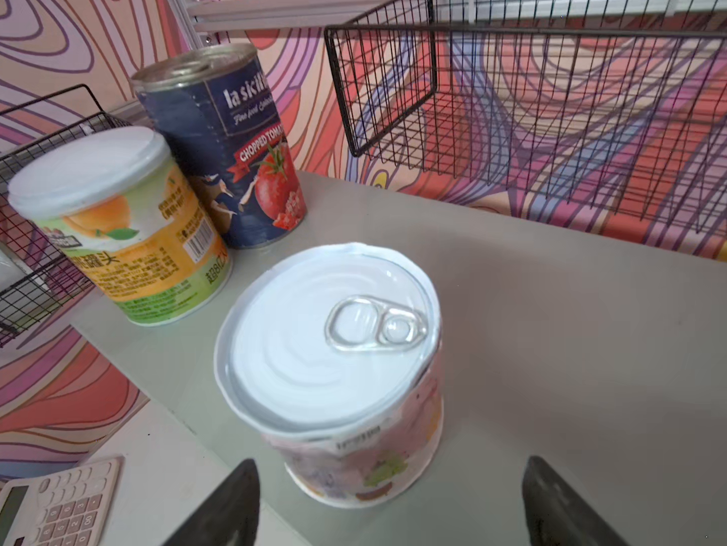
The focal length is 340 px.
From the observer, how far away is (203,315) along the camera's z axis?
8.75 inches

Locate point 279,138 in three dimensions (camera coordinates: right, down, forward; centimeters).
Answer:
(-5.7, -8.6, 24.0)

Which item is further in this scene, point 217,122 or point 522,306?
point 217,122

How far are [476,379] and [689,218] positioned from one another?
0.340m

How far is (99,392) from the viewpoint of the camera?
629 mm

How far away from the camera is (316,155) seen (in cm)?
62.4

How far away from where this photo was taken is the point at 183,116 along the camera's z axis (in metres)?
0.201

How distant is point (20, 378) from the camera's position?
21.23 inches

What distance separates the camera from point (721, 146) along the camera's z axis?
0.922ft

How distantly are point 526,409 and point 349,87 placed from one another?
18.67 inches

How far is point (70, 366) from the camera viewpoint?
58.6 cm

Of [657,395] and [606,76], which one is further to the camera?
[606,76]

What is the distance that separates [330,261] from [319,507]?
0.295 feet

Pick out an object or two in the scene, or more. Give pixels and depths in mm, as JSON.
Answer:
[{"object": "pink can", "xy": [335, 349], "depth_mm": 107}]

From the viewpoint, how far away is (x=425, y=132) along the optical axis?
0.460 m

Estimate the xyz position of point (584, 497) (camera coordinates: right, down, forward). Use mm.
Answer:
(79, 75, 114)

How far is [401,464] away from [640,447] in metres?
0.093

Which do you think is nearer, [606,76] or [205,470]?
[606,76]
